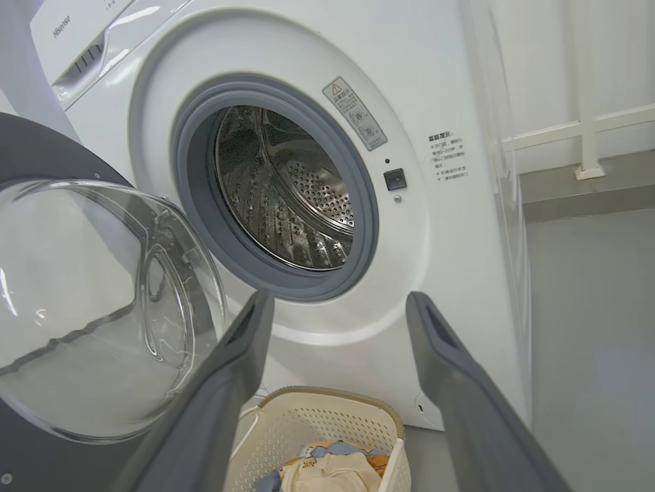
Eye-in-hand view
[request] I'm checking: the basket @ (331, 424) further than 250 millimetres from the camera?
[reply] Yes.
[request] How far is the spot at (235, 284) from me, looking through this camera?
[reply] Approximately 564 millimetres.
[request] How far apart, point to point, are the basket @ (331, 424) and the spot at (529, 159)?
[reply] Approximately 959 millimetres.
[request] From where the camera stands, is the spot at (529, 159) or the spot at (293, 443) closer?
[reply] The spot at (293, 443).
